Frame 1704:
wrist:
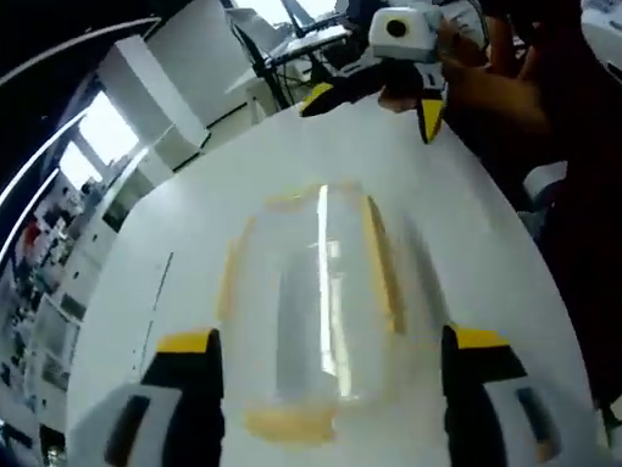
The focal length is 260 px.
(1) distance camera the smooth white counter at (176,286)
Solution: 0.425 meters.
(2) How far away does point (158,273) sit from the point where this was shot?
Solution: 0.494 meters.
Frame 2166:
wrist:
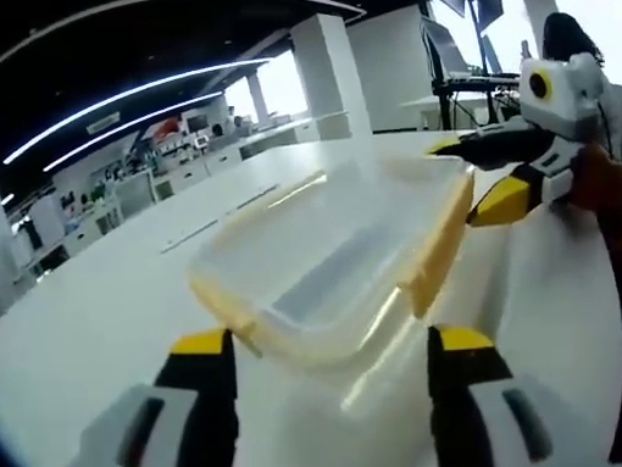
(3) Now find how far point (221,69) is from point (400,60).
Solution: 4.034 meters.
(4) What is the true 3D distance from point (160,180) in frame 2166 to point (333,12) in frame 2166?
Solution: 4.305 meters.
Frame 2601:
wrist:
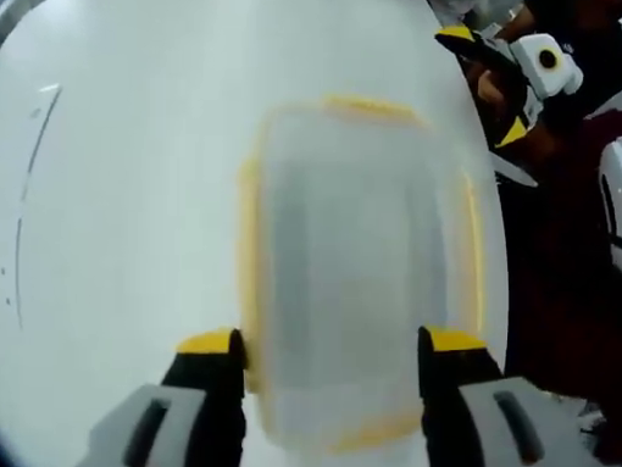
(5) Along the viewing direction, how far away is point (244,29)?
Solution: 0.231 meters.
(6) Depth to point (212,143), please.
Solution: 0.206 meters.
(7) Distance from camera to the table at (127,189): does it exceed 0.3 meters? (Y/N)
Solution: N.
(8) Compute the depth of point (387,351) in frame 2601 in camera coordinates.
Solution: 0.208 meters.
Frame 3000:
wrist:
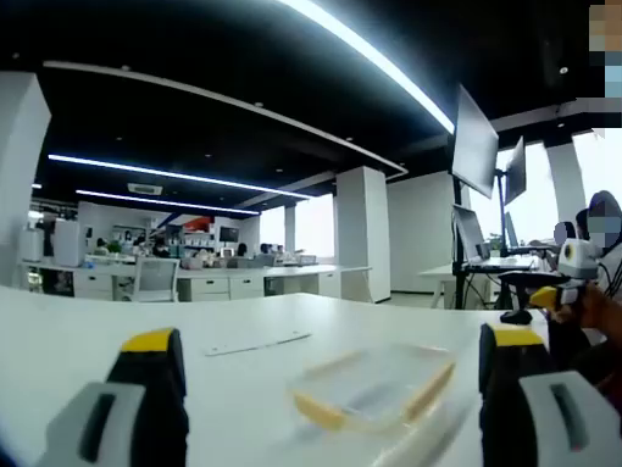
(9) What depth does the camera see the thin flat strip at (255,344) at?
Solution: 0.585 meters.
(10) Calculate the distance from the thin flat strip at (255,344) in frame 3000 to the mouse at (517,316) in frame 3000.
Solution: 0.698 meters.
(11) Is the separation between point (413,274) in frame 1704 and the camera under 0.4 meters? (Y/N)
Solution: Y.
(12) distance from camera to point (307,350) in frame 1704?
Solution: 0.240 meters.
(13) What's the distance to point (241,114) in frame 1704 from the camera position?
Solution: 4.288 meters.
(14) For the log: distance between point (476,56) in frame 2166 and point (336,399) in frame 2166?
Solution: 4.920 meters.
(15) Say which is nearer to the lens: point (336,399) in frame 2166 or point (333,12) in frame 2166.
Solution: Point (336,399) in frame 2166.
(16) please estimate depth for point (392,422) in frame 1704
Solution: 0.162 meters.
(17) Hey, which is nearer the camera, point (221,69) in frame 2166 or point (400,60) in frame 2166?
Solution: Point (400,60) in frame 2166.
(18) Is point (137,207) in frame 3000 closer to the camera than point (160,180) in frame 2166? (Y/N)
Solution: N.
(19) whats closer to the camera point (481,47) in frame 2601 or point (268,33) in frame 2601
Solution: Point (481,47) in frame 2601.
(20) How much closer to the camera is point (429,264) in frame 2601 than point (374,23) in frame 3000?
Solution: 1.469 meters.
